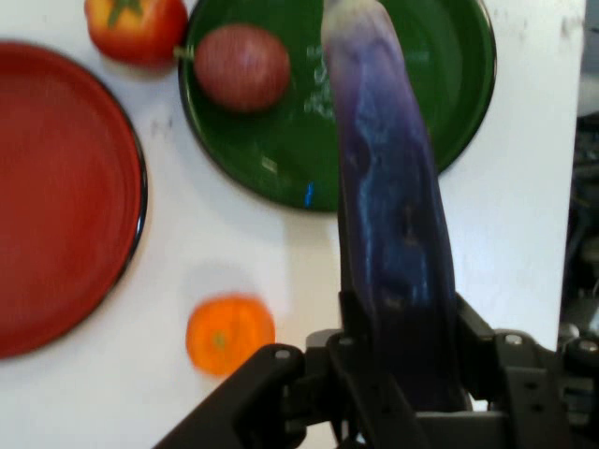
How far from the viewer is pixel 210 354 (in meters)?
0.367

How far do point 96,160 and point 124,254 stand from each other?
8.5 centimetres

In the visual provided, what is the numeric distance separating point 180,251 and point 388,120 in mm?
290

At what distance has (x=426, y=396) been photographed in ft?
0.505

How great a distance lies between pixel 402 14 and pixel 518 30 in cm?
8.8

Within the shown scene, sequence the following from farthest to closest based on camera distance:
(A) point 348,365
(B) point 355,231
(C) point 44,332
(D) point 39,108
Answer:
(D) point 39,108
(C) point 44,332
(B) point 355,231
(A) point 348,365

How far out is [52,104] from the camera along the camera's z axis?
44.7cm

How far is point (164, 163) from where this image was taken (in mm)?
441

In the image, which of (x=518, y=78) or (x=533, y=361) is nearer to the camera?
(x=533, y=361)

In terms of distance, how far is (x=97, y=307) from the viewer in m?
0.413

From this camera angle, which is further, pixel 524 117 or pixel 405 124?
pixel 524 117

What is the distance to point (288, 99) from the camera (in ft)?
1.432

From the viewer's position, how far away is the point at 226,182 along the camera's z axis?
1.426 ft

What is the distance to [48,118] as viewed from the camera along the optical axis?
0.448 metres

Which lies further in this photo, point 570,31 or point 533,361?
point 570,31

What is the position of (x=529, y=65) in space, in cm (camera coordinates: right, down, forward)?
(17.1, -11.8, 42.8)

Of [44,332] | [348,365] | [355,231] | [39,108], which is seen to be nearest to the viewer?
[348,365]

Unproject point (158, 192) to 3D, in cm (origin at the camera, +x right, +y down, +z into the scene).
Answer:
(-10.9, -2.5, 43.8)

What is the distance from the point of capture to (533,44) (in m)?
0.430

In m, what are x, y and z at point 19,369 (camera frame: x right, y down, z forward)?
(-0.209, 0.108, 0.425)

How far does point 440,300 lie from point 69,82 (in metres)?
0.371

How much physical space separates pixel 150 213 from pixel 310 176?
0.126 meters

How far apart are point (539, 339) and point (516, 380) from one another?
319 millimetres
